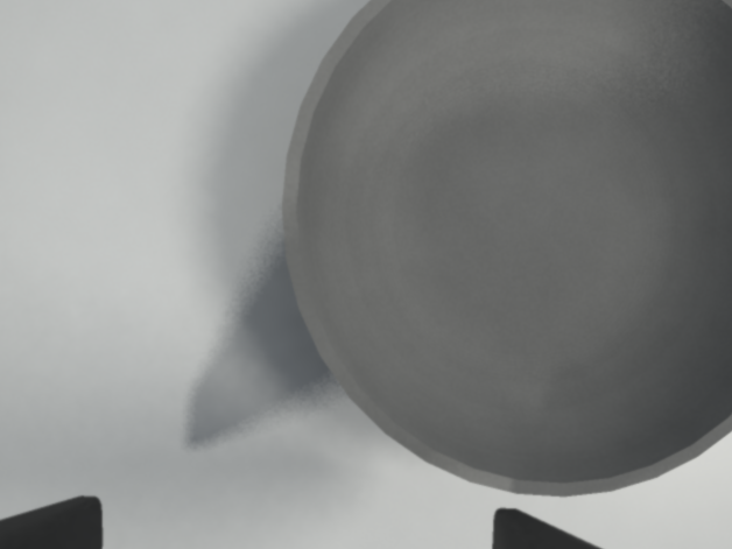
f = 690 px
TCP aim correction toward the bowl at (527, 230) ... Right by 55 mm, then up by 59 mm
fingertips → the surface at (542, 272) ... 88 mm
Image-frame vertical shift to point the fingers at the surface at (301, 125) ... Up
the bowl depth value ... 171 mm
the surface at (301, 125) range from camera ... 140 mm
